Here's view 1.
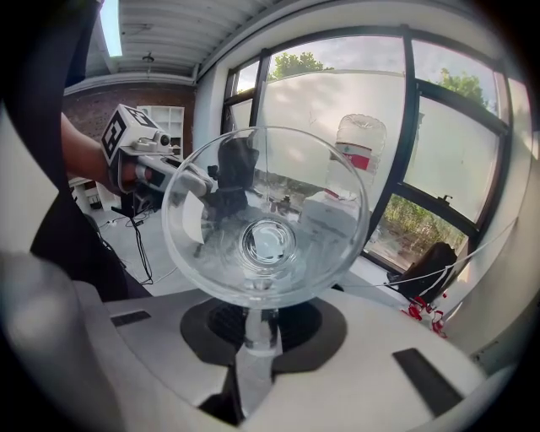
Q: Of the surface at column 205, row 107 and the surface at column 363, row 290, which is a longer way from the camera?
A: The surface at column 205, row 107.
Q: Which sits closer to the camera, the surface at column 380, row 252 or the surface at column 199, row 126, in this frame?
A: The surface at column 380, row 252.
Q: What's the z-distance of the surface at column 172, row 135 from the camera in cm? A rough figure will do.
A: 211 cm.
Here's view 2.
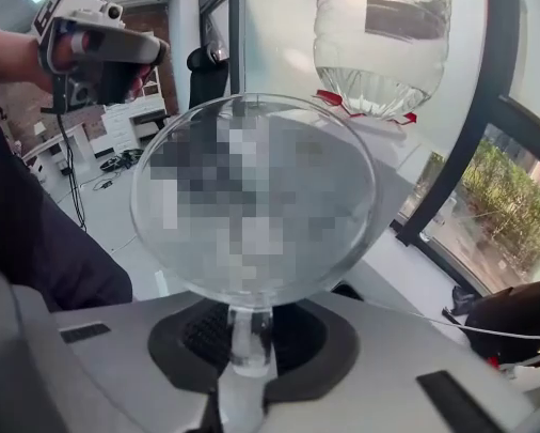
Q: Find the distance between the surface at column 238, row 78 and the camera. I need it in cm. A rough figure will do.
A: 116 cm.
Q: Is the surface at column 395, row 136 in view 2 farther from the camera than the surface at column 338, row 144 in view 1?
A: Nope.
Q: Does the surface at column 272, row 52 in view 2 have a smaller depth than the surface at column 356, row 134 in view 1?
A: Nope.
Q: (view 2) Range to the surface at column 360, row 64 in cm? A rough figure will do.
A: 16 cm.
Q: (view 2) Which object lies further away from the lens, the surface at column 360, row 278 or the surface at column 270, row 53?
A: The surface at column 270, row 53.
